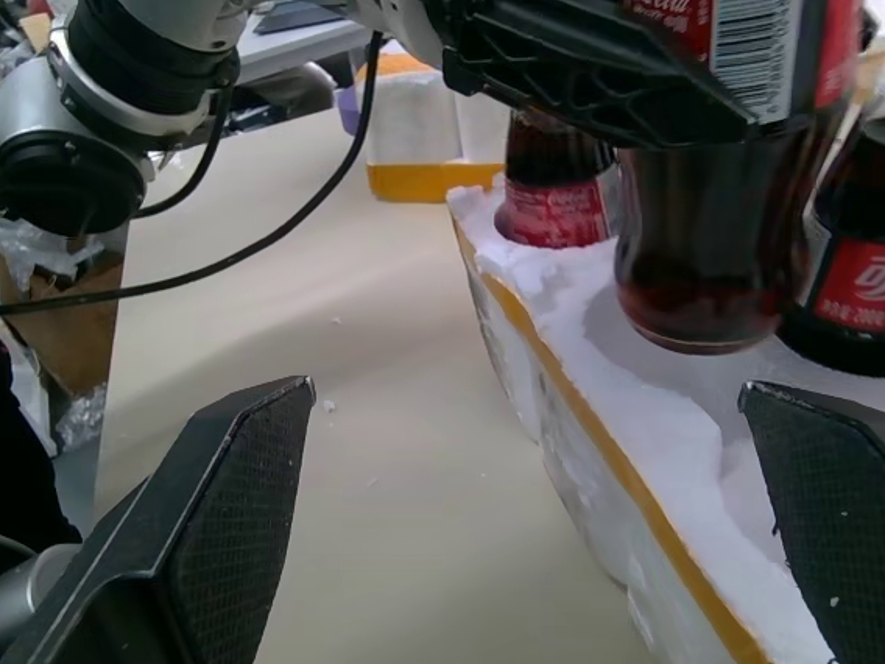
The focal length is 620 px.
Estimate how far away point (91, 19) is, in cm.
24.3
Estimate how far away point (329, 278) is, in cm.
46.8
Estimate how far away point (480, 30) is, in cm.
13.2
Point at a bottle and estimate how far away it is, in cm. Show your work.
Location: (558, 169)
Edge pixels: (505, 173), (611, 190)
Apparent span = sqrt((611 - 505)^2 + (190 - 173)^2) = 107 px
Real span ≈ 4.4 cm
Depth = focal length * real span / apparent span = 620 * 4.4 / 107 = 25.5 cm
